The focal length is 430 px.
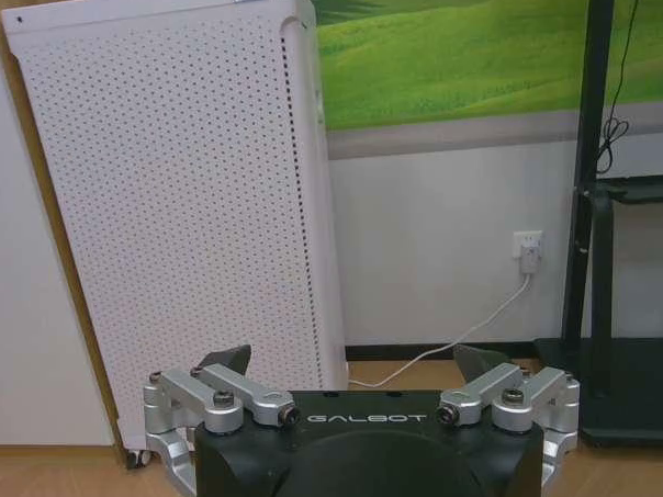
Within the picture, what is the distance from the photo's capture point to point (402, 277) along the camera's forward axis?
4.593ft

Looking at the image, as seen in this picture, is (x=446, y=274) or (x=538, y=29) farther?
(x=446, y=274)

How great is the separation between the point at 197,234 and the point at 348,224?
0.578 m

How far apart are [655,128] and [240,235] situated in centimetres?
115.7

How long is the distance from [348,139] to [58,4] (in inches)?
29.55

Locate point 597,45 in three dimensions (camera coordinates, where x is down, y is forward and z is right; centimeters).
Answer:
(-48.4, 103.1, 63.4)

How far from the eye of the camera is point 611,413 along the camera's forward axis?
1.036 metres

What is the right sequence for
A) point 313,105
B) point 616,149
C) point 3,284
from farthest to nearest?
1. point 616,149
2. point 3,284
3. point 313,105

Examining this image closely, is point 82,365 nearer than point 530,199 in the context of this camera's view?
Yes

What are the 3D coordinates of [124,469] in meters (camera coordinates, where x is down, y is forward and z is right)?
(0.574, 1.107, -0.537)

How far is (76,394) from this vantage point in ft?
3.465

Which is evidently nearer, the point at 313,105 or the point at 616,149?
the point at 313,105

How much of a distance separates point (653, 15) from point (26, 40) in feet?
4.724

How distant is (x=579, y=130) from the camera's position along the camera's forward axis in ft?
3.647

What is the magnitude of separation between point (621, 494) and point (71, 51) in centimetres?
144.2

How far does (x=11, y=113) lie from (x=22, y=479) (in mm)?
915

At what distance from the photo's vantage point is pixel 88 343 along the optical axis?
1.015 m

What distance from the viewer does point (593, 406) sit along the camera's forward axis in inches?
41.82

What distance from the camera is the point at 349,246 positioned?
138.9 centimetres

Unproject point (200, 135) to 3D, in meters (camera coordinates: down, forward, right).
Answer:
(-0.217, 0.832, -0.252)

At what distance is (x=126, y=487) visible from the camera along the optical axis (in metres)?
1.049

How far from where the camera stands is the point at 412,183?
1306mm

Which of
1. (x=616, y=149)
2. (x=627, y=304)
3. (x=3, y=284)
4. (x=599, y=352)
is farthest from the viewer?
(x=627, y=304)
